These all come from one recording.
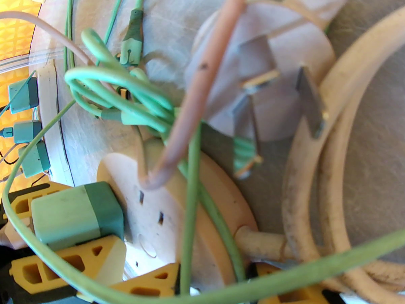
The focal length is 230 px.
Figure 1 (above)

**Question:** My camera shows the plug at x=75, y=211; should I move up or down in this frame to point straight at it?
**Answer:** up

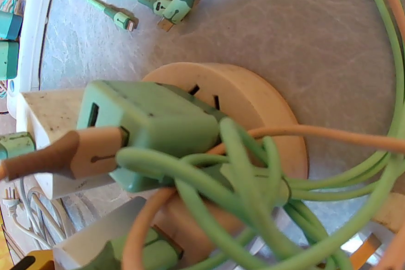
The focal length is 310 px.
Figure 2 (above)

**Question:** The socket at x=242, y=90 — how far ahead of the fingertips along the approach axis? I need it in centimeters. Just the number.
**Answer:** 5.0

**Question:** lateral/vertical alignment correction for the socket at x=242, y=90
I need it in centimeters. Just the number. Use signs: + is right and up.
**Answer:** [+0.8, +3.8]

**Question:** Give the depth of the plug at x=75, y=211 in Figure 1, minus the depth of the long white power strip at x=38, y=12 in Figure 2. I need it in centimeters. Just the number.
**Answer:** -18.2

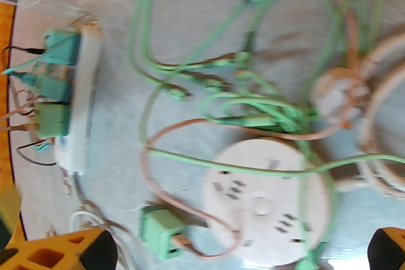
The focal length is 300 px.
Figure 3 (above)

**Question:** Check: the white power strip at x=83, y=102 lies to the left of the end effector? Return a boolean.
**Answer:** True

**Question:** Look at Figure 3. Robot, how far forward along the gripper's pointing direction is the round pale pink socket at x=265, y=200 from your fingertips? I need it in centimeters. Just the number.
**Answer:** 8.7

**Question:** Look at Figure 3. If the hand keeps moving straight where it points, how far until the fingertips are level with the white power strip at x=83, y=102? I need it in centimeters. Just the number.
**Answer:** 24.3

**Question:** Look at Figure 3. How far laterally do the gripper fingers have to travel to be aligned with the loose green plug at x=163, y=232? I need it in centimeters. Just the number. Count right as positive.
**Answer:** -6.5

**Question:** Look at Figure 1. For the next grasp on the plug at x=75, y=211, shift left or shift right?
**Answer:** left

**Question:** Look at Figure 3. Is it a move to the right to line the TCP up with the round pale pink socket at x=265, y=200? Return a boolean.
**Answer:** True

